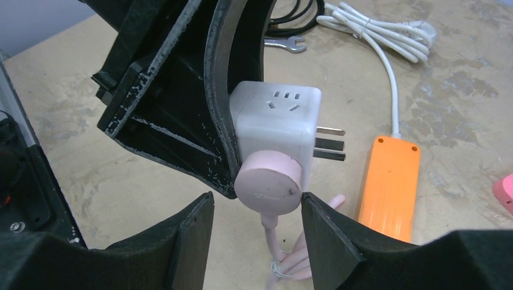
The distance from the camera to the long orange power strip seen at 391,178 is 10.8 inches.
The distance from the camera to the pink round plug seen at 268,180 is 5.3 inches.
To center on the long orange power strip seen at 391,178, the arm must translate right.
